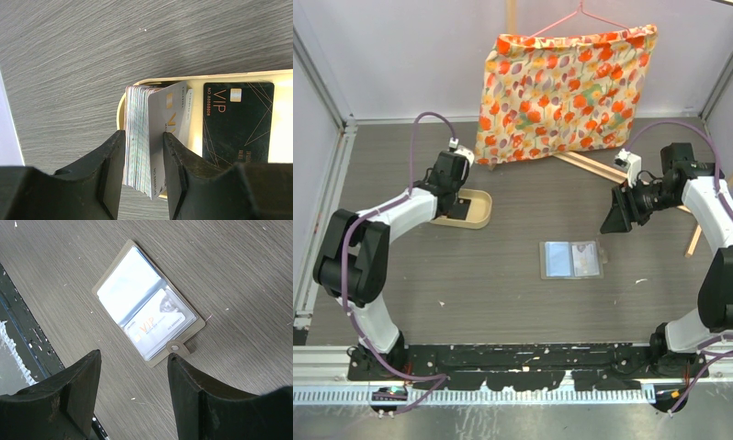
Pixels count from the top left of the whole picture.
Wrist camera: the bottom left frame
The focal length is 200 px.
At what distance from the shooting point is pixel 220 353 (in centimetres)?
24.8

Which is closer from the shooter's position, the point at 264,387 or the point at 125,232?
the point at 264,387

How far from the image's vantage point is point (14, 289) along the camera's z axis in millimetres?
427

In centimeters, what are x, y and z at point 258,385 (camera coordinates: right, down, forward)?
(13.0, 6.3, 23.3)

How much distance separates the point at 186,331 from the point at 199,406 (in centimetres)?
18.6

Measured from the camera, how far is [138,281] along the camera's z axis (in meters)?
0.27

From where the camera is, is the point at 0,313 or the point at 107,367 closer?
the point at 107,367

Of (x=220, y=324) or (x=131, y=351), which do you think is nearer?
(x=220, y=324)

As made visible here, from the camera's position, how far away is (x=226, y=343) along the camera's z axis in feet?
0.80

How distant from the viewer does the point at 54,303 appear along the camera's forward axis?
0.37 meters

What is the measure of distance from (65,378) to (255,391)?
22.5 centimetres

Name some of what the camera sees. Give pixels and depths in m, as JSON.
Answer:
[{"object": "flat grey card holder", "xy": [147, 302], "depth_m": 0.275}]

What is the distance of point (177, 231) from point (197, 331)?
13.0 cm

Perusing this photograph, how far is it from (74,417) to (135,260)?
229 mm

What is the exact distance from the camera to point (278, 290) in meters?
0.21

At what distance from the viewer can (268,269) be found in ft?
0.71

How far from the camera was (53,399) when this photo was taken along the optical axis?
2.54 inches

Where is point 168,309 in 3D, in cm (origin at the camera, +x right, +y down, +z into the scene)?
(2.8, -2.6, 26.0)
